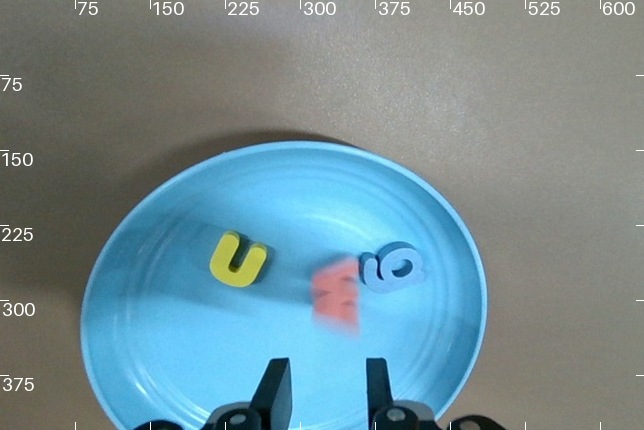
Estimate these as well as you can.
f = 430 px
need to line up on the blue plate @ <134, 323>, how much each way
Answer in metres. Left: 0.096 meters, up: 0.007 meters.
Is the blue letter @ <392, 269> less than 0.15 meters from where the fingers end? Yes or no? Yes.
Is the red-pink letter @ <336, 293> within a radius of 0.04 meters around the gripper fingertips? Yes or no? No.
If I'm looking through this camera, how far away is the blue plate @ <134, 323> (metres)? 0.205 meters.
